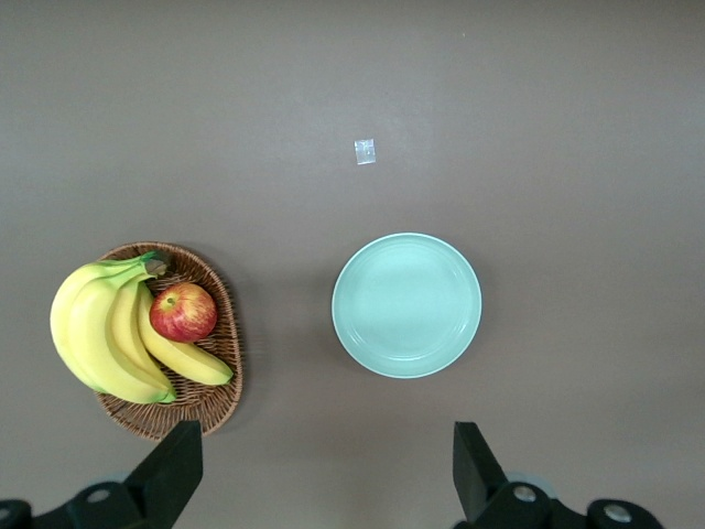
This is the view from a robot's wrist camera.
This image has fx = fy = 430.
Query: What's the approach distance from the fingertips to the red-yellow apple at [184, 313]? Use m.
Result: The approach-axis offset between the TCP and the red-yellow apple at [184, 313] is 0.349 m.
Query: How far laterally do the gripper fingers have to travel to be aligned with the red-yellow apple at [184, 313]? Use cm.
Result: With respect to the gripper tips, the lateral displacement of the red-yellow apple at [184, 313] is 19.8 cm left.
